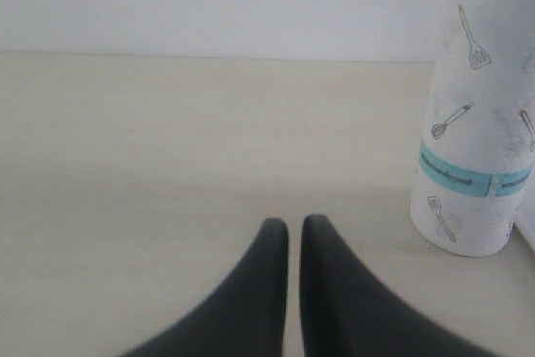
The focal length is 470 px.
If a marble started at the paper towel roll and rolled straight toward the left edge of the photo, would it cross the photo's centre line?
yes
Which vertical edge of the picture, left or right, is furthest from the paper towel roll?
left
